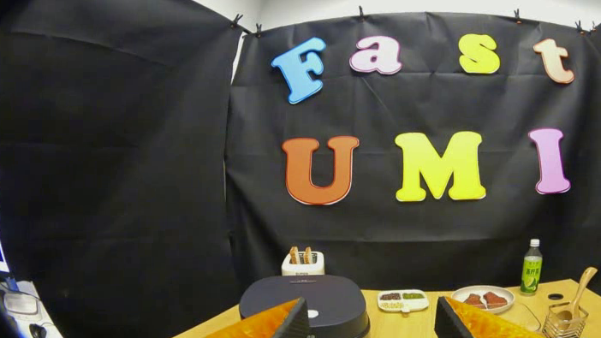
The z-distance from the camera to the cooker @ (x=316, y=317) is 0.344 metres.
The z-distance from the camera to the spot at pixel (x=468, y=148) is 0.887 metres.
The z-distance from the camera to the spot at pixel (x=401, y=103) is 1.019 metres.
The z-distance from the camera to the spot at pixel (x=376, y=194) is 0.998 metres.
The z-distance from the camera to the spot at pixel (x=368, y=198) is 1.005 metres.
The z-distance from the camera to the spot at pixel (x=300, y=45) is 1.219 metres.
